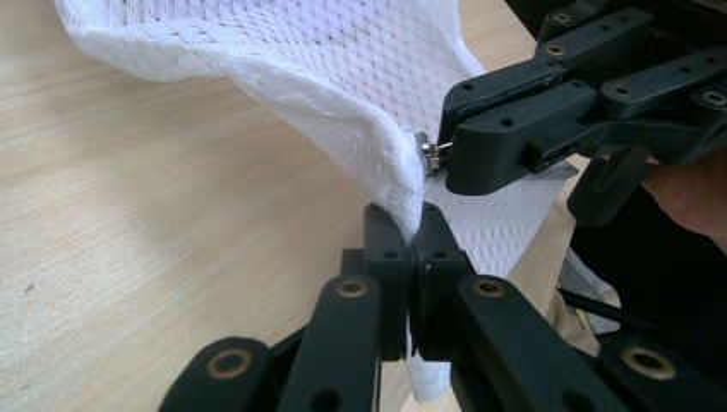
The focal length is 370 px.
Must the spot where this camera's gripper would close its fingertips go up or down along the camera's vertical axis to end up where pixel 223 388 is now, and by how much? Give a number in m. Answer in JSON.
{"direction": "down", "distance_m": 0.017}

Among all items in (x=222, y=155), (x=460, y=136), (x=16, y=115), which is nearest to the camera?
(x=460, y=136)

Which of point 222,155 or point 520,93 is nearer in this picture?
point 520,93

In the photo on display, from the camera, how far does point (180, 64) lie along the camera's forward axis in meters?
0.107

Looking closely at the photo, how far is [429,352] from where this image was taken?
77 millimetres

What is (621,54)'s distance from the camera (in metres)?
0.120

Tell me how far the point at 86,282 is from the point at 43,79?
7.1cm

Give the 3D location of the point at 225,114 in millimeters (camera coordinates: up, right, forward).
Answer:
(39, -59, 159)

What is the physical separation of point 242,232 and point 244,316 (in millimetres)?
31

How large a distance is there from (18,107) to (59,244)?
0.047m

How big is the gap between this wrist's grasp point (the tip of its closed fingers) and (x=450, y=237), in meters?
0.031

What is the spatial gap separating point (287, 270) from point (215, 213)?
1.36 inches

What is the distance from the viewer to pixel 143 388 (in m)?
0.104

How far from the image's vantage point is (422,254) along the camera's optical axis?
0.253ft

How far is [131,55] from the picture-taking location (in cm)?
12.0

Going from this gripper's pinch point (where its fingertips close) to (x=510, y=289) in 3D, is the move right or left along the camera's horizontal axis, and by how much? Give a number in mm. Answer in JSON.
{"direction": "right", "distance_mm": 18}

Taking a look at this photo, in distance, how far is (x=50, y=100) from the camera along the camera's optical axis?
121 mm

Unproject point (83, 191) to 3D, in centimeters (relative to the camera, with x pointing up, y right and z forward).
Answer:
(0.5, -8.8, 11.6)

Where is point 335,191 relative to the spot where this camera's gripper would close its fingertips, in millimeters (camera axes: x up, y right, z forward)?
(15, -23, 63)

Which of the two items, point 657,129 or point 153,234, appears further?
point 153,234

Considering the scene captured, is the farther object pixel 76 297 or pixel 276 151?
pixel 276 151

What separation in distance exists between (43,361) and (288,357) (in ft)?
0.251

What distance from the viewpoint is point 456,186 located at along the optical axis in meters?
0.088

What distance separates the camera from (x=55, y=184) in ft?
0.369

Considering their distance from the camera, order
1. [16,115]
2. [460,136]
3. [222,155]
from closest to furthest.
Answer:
1. [460,136]
2. [16,115]
3. [222,155]

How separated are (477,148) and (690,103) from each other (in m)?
0.059

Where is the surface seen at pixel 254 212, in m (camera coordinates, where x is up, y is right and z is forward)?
(-0.002, -0.043, 0.148)
